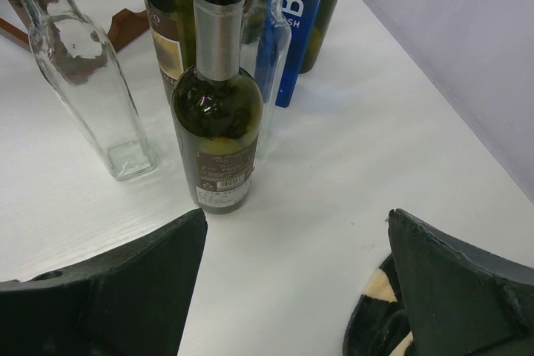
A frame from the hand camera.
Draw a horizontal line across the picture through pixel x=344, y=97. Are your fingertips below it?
Yes.
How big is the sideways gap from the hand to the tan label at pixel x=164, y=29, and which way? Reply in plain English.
The off-center distance of the tan label at pixel x=164, y=29 from the gripper centerline is 134mm to the left.
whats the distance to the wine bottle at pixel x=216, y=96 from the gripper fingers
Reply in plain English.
The straight-line distance between the gripper tips and the wine bottle at pixel x=216, y=96 is 125mm.
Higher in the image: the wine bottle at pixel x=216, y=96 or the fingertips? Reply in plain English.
The wine bottle at pixel x=216, y=96 is higher in the image.
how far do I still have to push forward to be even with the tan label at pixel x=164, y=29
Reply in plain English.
The approach-axis offset between the TCP and the tan label at pixel x=164, y=29 is 236mm.
